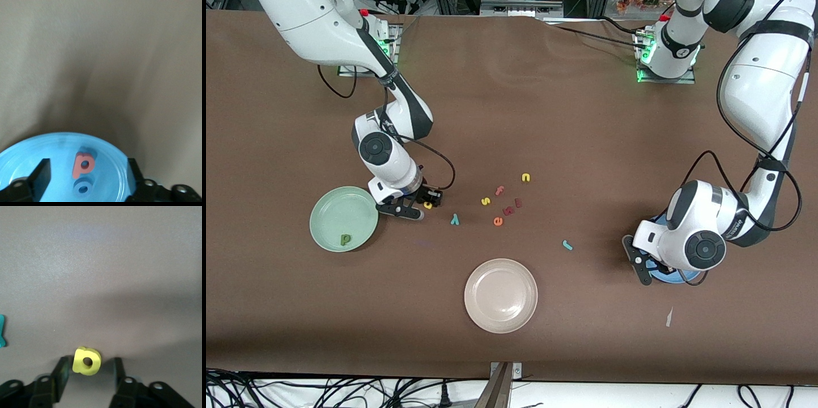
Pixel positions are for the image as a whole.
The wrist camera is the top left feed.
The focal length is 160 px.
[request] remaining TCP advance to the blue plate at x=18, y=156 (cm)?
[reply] The blue plate at x=18, y=156: 1.7 cm.
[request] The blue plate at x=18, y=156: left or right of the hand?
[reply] Left, judging by the image.
